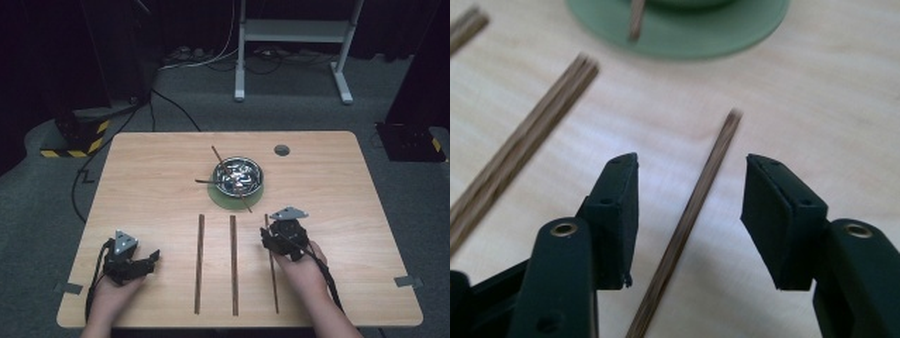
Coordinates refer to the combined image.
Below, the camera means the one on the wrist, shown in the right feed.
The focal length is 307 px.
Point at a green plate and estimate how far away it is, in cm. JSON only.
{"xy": [722, 31], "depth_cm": 19.1}
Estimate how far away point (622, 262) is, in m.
0.077
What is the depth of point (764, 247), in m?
0.088
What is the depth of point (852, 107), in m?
0.174
